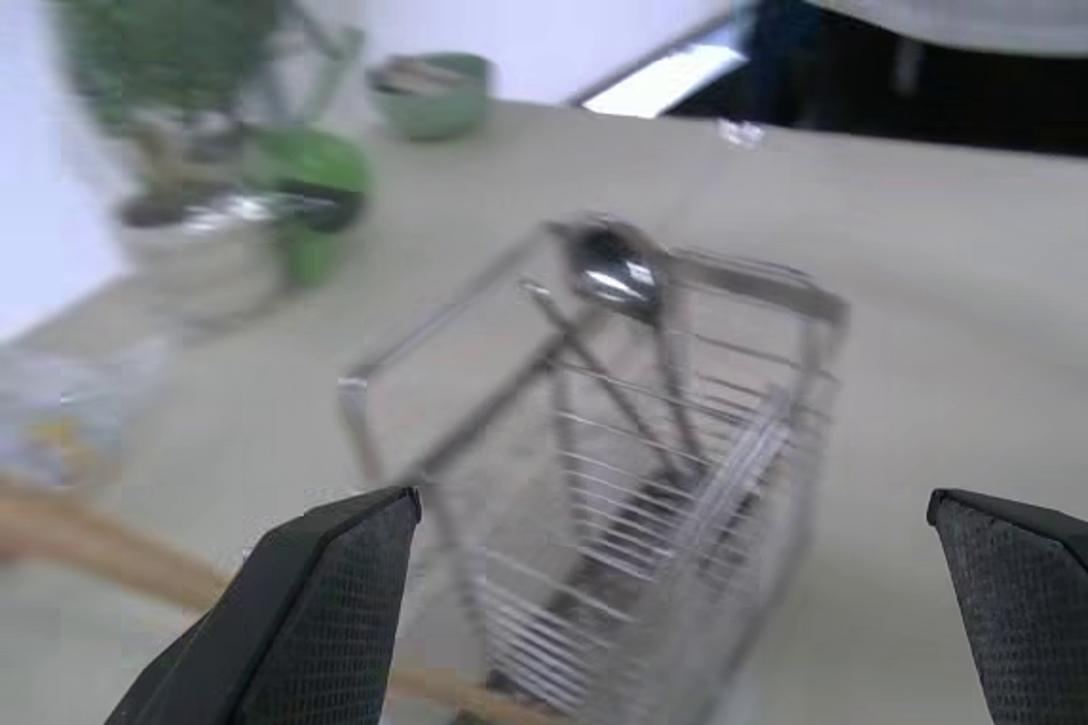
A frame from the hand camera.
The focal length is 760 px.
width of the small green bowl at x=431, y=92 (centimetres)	12.1
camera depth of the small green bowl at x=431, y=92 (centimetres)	75.9
